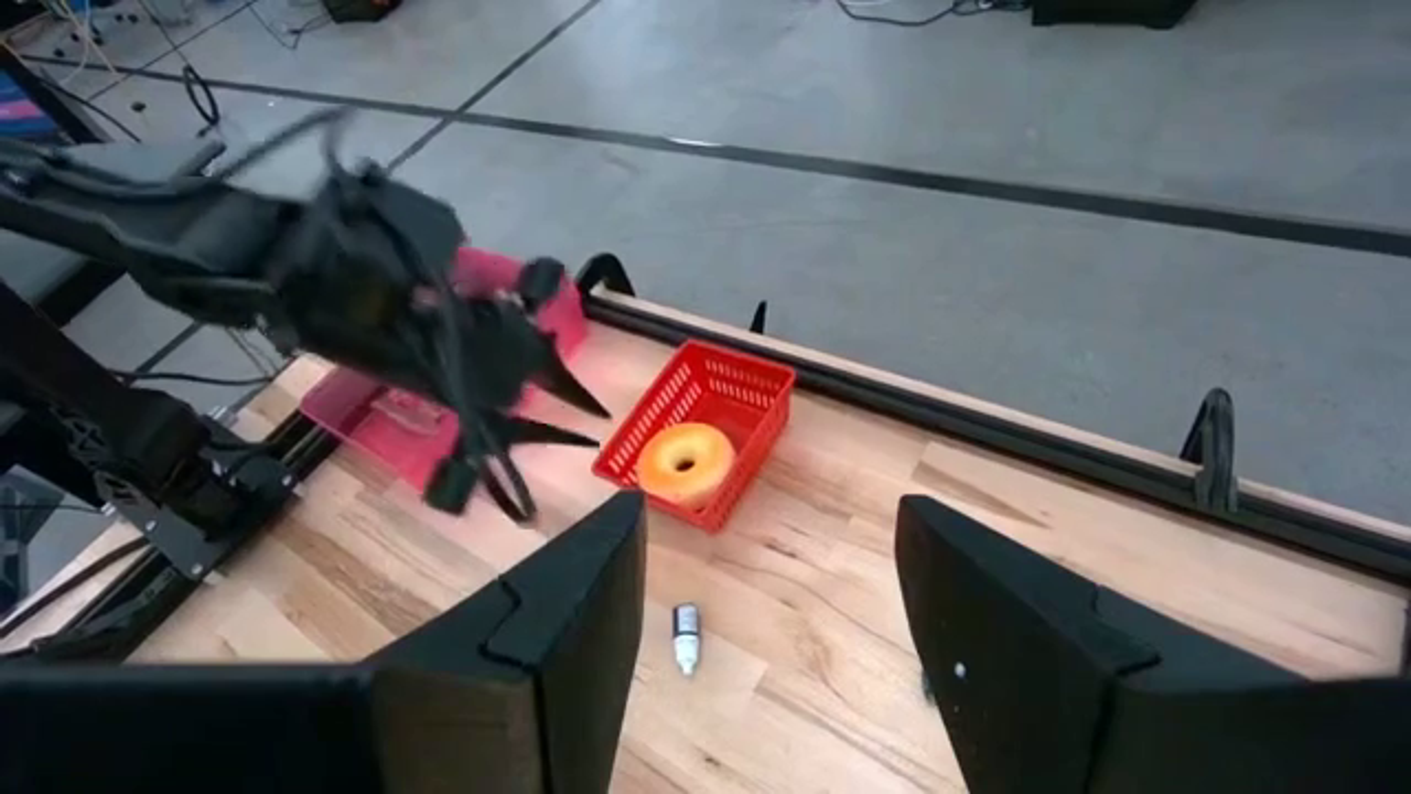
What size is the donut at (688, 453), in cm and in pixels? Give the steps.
Physical size ~ 7.3 cm
Edge pixels: (667, 499), (704, 424)
Size in pixels = sqrt((704 - 667)**2 + (499 - 424)**2) = 84 px
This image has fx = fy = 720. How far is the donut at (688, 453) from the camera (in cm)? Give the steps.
Distance from the camera = focal length * physical size / size in pixels = 720 * 7.3 / 84 = 62.6 cm
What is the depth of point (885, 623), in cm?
50.0
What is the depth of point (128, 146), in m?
0.44
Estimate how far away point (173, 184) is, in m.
0.41
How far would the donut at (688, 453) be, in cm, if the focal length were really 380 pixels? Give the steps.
Distance from the camera = focal length * physical size / size in pixels = 380 * 7.3 / 84 = 33.0 cm
